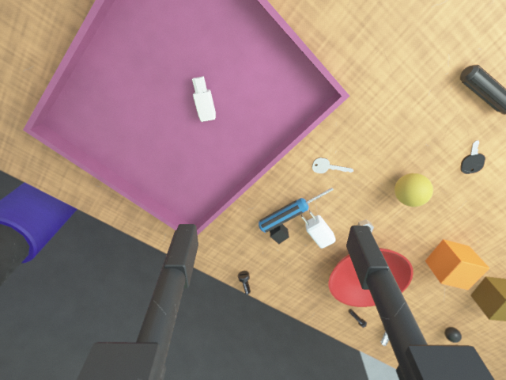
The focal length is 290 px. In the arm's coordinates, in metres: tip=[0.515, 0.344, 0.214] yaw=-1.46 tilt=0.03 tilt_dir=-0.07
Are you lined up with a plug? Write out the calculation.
Plug: at (203, 100)
Spot straight below the gripper: (261, 111)
Error right in the picture ≈ -0.064 m
Error up in the picture ≈ 0.015 m
Picture right, in the arm's axes = (cos(yaw), sin(yaw)) = (cos(-1.46), sin(-1.46)) = (0.111, -0.994)
Picture up, in the arm's axes = (-sin(yaw), cos(yaw)) = (0.994, 0.111)
Move = error right × picture right + error up × picture up = -0.064 × (0.111, -0.994) + 0.015 × (0.994, 0.111) = (0.008, 0.065) m
Target = tip + move = (0.515, 0.344) + (0.008, 0.065) = (0.523, 0.409) m
Distance to move = √(0.008² + 0.065²) = 0.065 m
Lined up (within 0.02 m)? 0.065 ≥ 0.02, so no
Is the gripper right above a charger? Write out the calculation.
Charger: at (319, 230)
Spot straight below the gripper: (261, 111)
Error right in the picture ≈ 0.083 m
Error up in the picture ≈ -0.159 m
Picture right, in the arm's axes = (cos(yaw), sin(yaw)) = (cos(-1.46), sin(-1.46)) = (0.111, -0.994)
Picture up, in the arm's axes = (-sin(yaw), cos(yaw)) = (0.994, 0.111)
Move = error right × picture right + error up × picture up = 0.083 × (0.111, -0.994) + (-0.159) × (0.994, 0.111) = (-0.149, -0.100) m
Target = tip + move = (0.515, 0.344) + (-0.149, -0.100) = (0.366, 0.244) m
Distance to move = √((-0.149)² + (-0.100)²) = 0.179 m
Lined up (within 0.02 m)? 0.179 ≥ 0.02, so no
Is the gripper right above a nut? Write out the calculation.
Nut: at (366, 222)
Spot straight below the gripper: (261, 111)
Error right in the picture ≈ 0.153 m
Error up in the picture ≈ -0.157 m
Picture right, in the arm's axes = (cos(yaw), sin(yaw)) = (cos(-1.46), sin(-1.46)) = (0.111, -0.994)
Picture up, in the arm's axes = (-sin(yaw), cos(yaw)) = (0.994, 0.111)
Move = error right × picture right + error up × picture up = 0.153 × (0.111, -0.994) + (-0.157) × (0.994, 0.111) = (-0.139, -0.170) m
Target = tip + move = (0.515, 0.344) + (-0.139, -0.170) = (0.376, 0.174) m
Distance to move = √((-0.139)² + (-0.170)²) = 0.220 m
Lined up (within 0.02 m)? 0.220 ≥ 0.02, so no
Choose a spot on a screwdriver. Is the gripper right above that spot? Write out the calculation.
Screwdriver: at (287, 213)
Spot straight below the gripper: (261, 111)
Error right in the picture ≈ 0.038 m
Error up in the picture ≈ -0.133 m
Picture right, in the arm's axes = (cos(yaw), sin(yaw)) = (cos(-1.46), sin(-1.46)) = (0.111, -0.994)
Picture up, in the arm's axes = (-sin(yaw), cos(yaw)) = (0.994, 0.111)
Move = error right × picture right + error up × picture up = 0.038 × (0.111, -0.994) + (-0.133) × (0.994, 0.111) = (-0.128, -0.053) m
Target = tip + move = (0.515, 0.344) + (-0.128, -0.053) = (0.387, 0.291) m
Distance to move = √((-0.128)² + (-0.053)²) = 0.139 m
Lined up (within 0.02 m)? 0.139 ≥ 0.02, so no
